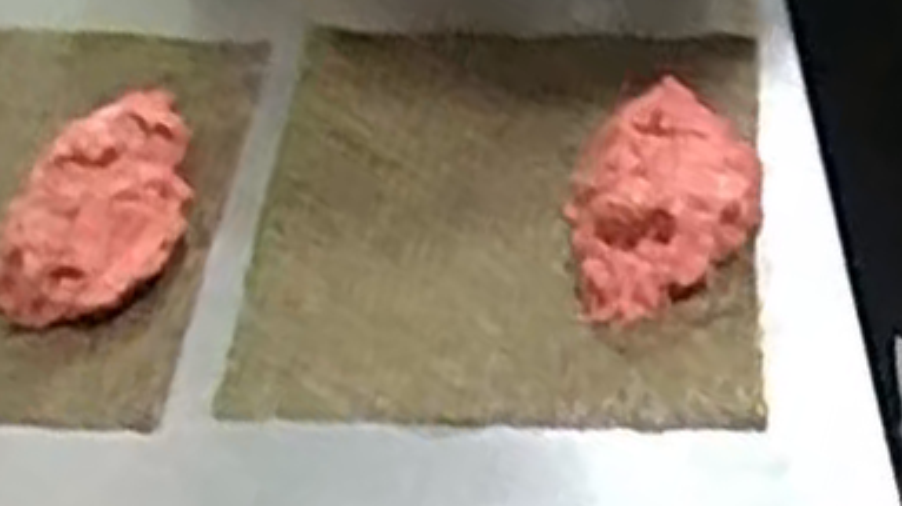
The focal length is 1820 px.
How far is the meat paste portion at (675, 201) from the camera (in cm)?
66.1
